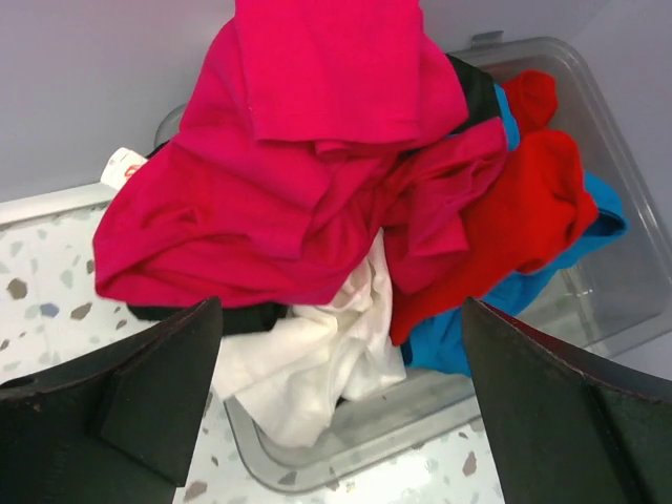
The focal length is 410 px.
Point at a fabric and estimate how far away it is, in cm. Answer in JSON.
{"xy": [244, 219], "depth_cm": 25.4}
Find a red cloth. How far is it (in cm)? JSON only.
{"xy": [538, 209], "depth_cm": 26.2}
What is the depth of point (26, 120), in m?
0.297
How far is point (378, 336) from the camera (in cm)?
28.9
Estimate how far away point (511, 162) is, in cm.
27.8
